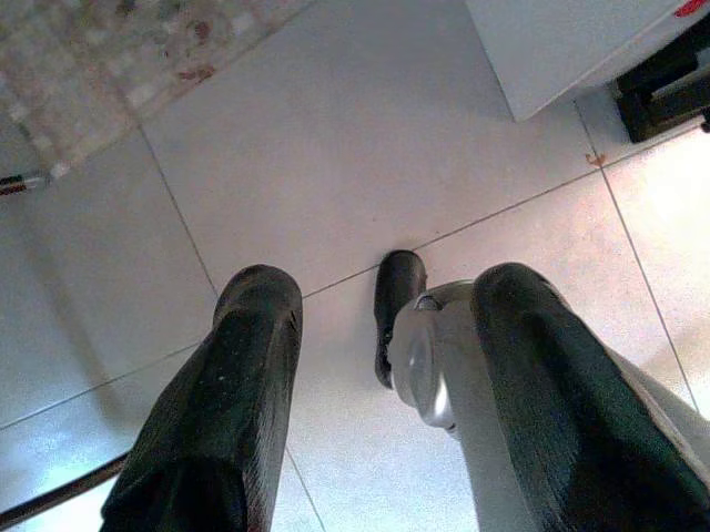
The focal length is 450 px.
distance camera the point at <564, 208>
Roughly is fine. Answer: 62 cm
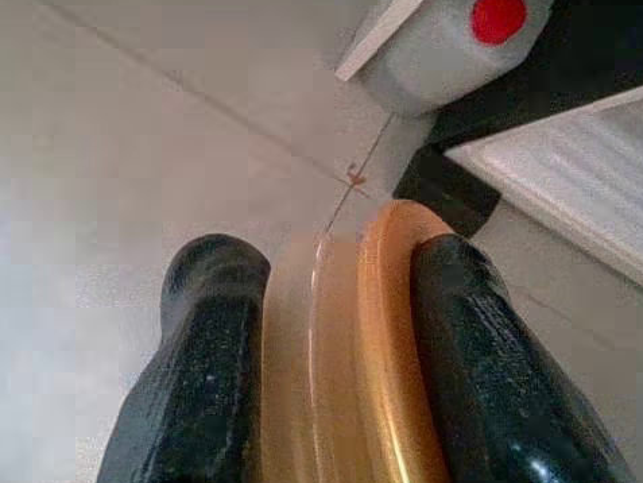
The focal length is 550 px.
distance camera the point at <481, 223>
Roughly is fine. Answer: 68 cm
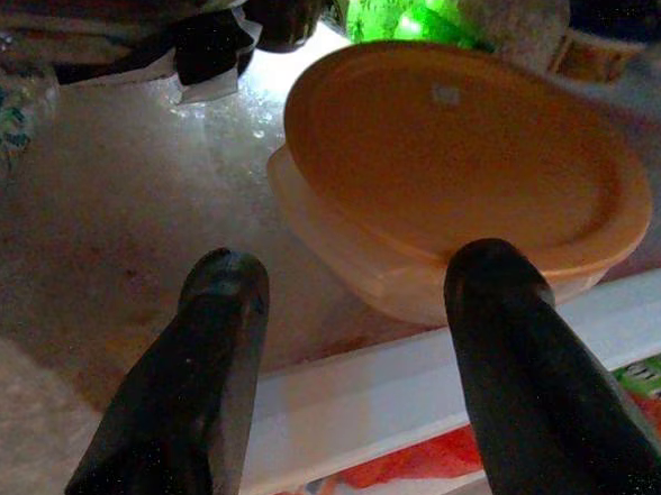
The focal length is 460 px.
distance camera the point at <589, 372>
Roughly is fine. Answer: 6 cm
